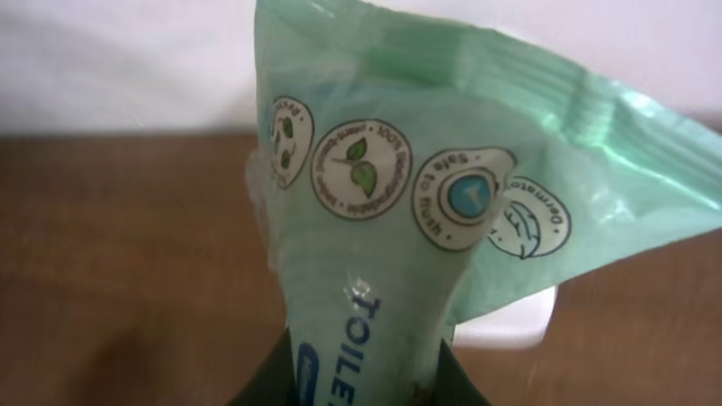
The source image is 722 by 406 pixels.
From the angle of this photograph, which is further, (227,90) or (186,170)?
(186,170)

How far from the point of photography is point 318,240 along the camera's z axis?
0.077 metres

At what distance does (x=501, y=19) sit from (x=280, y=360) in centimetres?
19.1

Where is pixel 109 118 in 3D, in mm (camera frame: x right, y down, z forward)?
(-246, -83, 361)

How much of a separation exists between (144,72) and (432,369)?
0.316 m

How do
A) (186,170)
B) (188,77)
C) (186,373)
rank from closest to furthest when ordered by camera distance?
(186,373) → (188,77) → (186,170)

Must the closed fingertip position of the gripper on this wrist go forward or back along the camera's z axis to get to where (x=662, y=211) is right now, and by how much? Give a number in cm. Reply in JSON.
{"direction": "forward", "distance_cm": 6.1}

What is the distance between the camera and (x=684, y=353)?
0.522 feet

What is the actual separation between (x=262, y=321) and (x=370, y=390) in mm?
175

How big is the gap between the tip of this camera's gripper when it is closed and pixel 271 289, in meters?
0.150

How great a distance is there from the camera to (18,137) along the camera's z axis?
42.4 centimetres

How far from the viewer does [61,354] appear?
0.838ft

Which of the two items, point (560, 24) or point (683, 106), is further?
point (683, 106)

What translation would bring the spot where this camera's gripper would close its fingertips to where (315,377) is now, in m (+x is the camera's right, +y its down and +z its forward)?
(-0.008, -0.003, -0.028)

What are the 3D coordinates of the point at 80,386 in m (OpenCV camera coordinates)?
(-0.182, 0.121, 0.238)

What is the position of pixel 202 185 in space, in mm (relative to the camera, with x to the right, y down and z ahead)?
(-126, -13, 296)

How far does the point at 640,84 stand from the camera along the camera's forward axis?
0.202 m

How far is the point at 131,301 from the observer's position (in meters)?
0.260

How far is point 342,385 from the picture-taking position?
0.212 feet

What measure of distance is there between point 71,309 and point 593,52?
384 mm

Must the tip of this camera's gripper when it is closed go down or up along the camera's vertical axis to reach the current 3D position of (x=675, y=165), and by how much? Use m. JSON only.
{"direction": "up", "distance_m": 0.051}

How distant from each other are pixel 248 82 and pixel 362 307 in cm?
24.5

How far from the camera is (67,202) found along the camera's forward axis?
1.108 feet

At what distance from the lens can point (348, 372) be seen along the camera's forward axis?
6.5 centimetres

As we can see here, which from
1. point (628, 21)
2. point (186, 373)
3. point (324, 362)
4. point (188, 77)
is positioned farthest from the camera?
point (188, 77)

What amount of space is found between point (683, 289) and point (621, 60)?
0.119 metres

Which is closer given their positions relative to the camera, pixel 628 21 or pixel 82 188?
pixel 628 21
